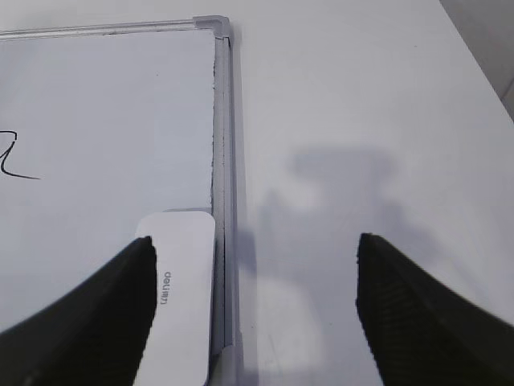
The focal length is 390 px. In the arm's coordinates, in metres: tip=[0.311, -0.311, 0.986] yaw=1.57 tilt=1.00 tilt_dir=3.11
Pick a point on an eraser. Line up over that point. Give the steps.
Eraser: at (179, 282)
Going straight down, the gripper lands at: (238, 354)
Offset right in the picture ≈ -0.041 m
Offset up in the picture ≈ 0.042 m
Picture right, in the arm's axes = (cos(yaw), sin(yaw)) = (cos(1.57), sin(1.57)) = (0.001, 1.000)
Picture up, in the arm's axes = (-sin(yaw), cos(yaw)) = (-1.000, 0.001)
Move = offset right * picture right + offset up * picture up = -0.041 * (0.001, 1.000) + 0.042 * (-1.000, 0.001) = (-0.042, -0.041) m
Goal = tip + move = (0.311, -0.311) + (-0.042, -0.041) = (0.269, -0.352) m
Distance to move = sqrt((-0.042)^2 + (-0.041)^2) = 0.059 m
Already lined up (within 0.02 m)? 0.059 >= 0.02, so no
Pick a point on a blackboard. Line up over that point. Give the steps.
Blackboard: at (223, 120)
Going straight down, the gripper lands at: (238, 354)
Offset right in the picture ≈ -0.017 m
Offset up in the picture ≈ 0.226 m
Picture right, in the arm's axes = (cos(yaw), sin(yaw)) = (cos(1.57), sin(1.57)) = (0.001, 1.000)
Picture up, in the arm's axes = (-sin(yaw), cos(yaw)) = (-1.000, 0.001)
Move = offset right * picture right + offset up * picture up = -0.017 * (0.001, 1.000) + 0.226 * (-1.000, 0.001) = (-0.226, -0.017) m
Goal = tip + move = (0.311, -0.311) + (-0.226, -0.017) = (0.085, -0.328) m
Distance to move = sqrt((-0.226)^2 + (-0.017)^2) = 0.227 m
Already lined up (within 0.02 m)? 0.227 >= 0.02, so no
